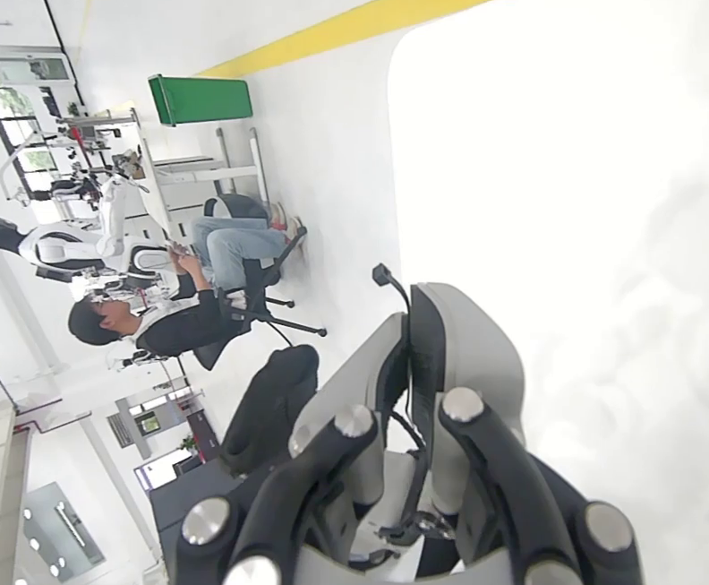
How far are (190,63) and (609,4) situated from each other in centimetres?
349.1

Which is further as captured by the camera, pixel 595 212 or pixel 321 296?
pixel 321 296

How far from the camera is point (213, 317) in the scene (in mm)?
2260

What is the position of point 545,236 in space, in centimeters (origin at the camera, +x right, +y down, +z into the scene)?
(15.7, -4.5, 30.9)

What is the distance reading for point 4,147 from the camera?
577.5 cm

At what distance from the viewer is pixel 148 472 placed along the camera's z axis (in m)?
5.943

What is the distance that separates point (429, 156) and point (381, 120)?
120.5 centimetres

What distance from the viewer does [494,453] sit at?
72 mm

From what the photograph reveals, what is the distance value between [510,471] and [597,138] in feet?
0.884

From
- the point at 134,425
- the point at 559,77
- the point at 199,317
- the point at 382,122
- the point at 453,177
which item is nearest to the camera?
the point at 559,77

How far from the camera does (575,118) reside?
10.41 inches

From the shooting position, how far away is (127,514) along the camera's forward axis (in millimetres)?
6035

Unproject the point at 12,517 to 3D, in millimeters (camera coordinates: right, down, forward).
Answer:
(-4027, 2712, 5272)

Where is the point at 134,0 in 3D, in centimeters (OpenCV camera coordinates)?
(-179.8, -244.0, 375.8)

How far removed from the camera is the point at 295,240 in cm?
237.4

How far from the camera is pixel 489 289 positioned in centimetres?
37.8

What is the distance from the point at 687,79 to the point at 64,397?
782.1cm

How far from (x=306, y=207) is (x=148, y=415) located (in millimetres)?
5065

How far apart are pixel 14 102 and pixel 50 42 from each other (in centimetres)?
88.6

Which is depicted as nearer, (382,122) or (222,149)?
(382,122)

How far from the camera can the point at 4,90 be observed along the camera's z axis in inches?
222.09

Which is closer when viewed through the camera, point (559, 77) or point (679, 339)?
point (679, 339)

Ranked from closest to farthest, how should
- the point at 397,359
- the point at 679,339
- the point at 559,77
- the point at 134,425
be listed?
the point at 397,359, the point at 679,339, the point at 559,77, the point at 134,425
